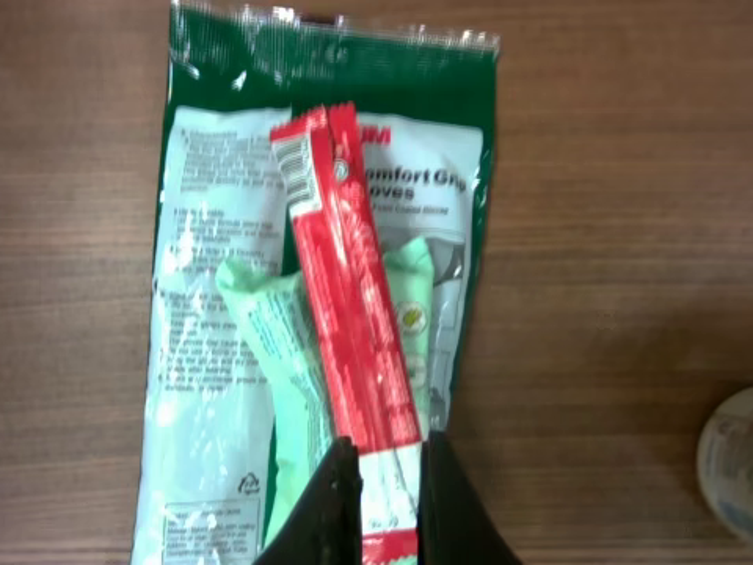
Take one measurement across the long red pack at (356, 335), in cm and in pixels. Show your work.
True size ≈ 2.6 cm
Edges: (319, 343), (396, 327)
Size in the image = √((396 - 319)² + (343 - 327)²) = 79 px
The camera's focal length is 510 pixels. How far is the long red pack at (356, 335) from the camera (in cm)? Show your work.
Depth = focal length · true size / size in the image = 510 · 2.6 / 79 = 16.8 cm
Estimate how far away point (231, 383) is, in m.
0.190
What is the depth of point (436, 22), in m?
0.231
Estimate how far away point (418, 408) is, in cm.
17.8
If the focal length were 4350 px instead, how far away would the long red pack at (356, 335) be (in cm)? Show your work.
Depth = focal length · true size / size in the image = 4350 · 2.6 / 79 = 143.2 cm
